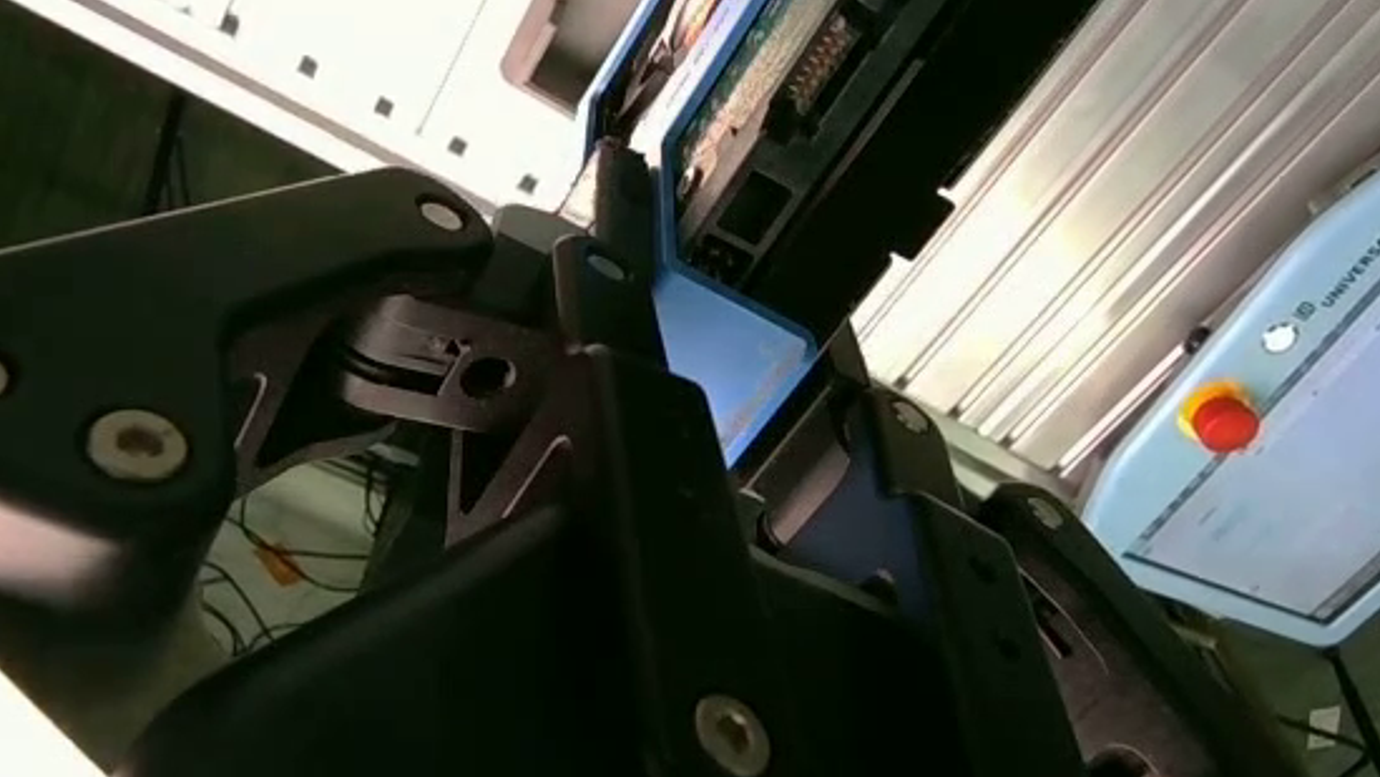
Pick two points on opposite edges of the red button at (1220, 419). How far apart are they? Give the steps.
Real size ~ 3.1 cm
Endpoints: (1203, 402), (1247, 447)
Apparent size = sqrt((1247 - 1203)**2 + (447 - 402)**2) = 63 px
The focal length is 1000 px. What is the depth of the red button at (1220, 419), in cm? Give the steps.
Distance = focal length * real size / apparent size = 1000 * 3.1 / 63 = 49.2 cm
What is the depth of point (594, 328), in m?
0.108
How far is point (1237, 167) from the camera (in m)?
0.491
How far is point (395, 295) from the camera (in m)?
0.104
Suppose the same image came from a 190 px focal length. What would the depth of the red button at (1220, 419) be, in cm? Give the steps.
Distance = focal length * real size / apparent size = 190 * 3.1 / 63 = 9.3 cm
